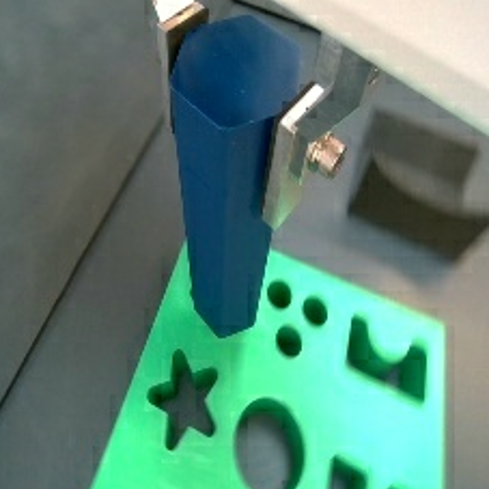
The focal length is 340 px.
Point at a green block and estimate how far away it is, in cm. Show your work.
Pixel: (354, 375)
Edges: (136, 372), (444, 372)
Size in the image = 444 - 136 = 308 px
Physical size ≈ 24.6 cm
Distance from the camera = focal length * physical size / size in the image = 340 * 24.6 / 308 = 27.2 cm
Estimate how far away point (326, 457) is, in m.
0.24
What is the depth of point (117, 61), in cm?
39.4
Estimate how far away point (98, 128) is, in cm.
37.7
